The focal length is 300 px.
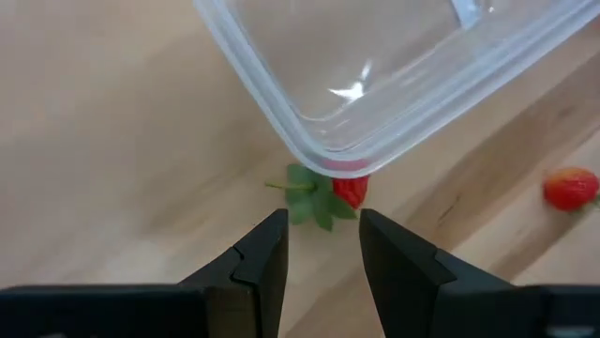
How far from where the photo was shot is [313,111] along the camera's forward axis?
0.157 m

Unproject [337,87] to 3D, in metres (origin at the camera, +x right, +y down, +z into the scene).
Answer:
(0.019, -0.044, 0.159)

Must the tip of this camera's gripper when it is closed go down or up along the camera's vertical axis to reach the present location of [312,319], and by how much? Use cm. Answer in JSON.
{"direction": "down", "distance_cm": 6.1}

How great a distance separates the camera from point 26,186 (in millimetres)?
132

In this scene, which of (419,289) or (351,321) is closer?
(419,289)

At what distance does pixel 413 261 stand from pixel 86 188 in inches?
5.59

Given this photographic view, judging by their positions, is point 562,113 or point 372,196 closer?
point 372,196

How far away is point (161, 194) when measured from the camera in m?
0.144

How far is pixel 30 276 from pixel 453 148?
8.75 inches

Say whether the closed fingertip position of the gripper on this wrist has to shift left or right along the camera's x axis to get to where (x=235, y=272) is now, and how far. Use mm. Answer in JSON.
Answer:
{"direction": "left", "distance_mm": 24}

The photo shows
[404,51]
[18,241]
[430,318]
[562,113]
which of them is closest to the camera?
[430,318]

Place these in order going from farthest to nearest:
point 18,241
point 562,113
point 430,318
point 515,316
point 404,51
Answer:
point 562,113
point 404,51
point 18,241
point 430,318
point 515,316

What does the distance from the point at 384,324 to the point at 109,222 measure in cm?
12.7

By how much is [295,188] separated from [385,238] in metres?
0.080

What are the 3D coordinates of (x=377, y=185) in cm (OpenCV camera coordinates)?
(4.2, 0.8, 16.8)

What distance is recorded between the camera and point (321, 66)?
0.156m

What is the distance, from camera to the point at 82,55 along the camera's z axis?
13.3 cm

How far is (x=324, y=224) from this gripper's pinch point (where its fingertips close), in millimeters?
54

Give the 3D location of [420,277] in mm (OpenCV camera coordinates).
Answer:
(25, 22, 64)

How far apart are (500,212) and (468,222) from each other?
0.023m

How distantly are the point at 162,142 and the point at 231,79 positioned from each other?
0.044 metres

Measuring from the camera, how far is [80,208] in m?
0.137

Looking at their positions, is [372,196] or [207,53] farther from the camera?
[372,196]

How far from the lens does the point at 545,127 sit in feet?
0.622

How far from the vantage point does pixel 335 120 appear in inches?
6.27

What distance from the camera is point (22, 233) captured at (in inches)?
5.23

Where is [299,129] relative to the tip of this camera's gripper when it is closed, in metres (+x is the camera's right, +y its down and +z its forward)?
(-0.011, -0.038, 0.027)
